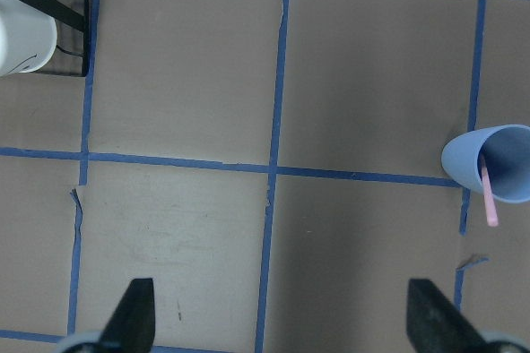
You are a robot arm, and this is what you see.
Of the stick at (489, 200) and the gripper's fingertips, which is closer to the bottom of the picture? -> the gripper's fingertips
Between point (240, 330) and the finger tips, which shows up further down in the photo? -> point (240, 330)
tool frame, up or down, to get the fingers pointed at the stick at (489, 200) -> down
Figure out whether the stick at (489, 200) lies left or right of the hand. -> right
